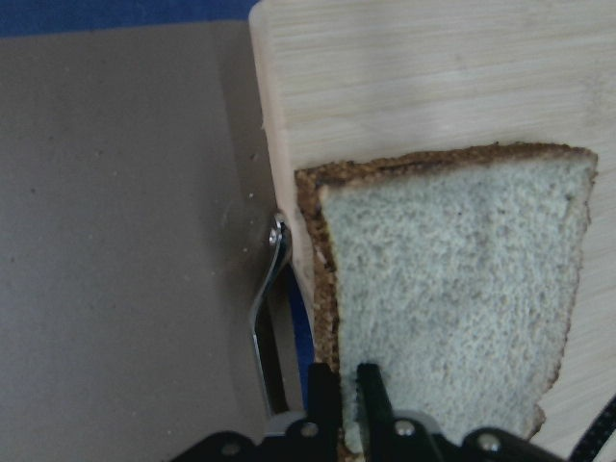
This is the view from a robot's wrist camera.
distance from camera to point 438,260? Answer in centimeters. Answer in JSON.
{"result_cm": 14.3}
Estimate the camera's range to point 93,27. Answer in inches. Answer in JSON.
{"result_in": 4.8}
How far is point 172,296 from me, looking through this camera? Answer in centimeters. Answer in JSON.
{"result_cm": 14.9}
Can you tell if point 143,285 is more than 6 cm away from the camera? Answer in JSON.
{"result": true}
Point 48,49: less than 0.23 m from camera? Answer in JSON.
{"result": true}
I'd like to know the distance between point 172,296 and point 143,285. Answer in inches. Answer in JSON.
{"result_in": 0.4}
